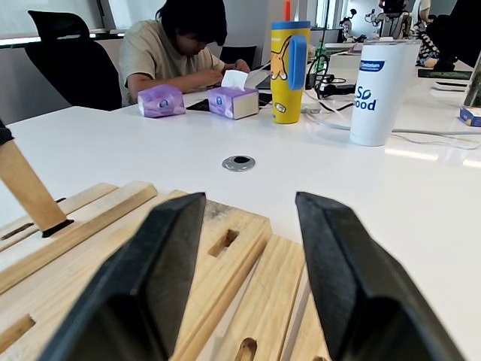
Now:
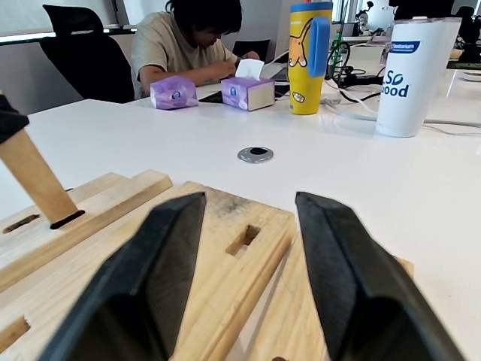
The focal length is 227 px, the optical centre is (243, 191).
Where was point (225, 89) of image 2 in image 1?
[211, 98]
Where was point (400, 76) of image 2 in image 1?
[369, 91]
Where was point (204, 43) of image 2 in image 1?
[190, 53]
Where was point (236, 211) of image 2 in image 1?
[218, 217]
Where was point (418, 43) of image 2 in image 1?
[383, 62]
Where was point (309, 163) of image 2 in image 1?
[287, 171]
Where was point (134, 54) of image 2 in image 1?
[122, 62]
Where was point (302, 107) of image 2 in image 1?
[284, 116]
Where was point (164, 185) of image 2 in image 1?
[150, 193]
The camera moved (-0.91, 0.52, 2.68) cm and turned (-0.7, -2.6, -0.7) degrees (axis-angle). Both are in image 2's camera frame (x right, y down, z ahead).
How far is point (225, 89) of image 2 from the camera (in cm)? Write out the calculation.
Same point in image 1: (211, 98)
Lens distortion: small
Corrected for the turn = (211, 98) rotated by (0.7, 2.6, 0.7) degrees = (222, 95)
Parallax in y = 95 - 89 = 6 px, too small to triangulate
Depth ~ 62.8 cm
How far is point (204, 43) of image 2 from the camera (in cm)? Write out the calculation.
Same point in image 1: (190, 53)
Lens distortion: small
Corrected for the turn = (190, 53) rotated by (0.7, 2.6, 0.7) degrees = (202, 50)
Parallax in y = 50 - 43 = 7 px, too small to triangulate
Depth ~ 96.3 cm
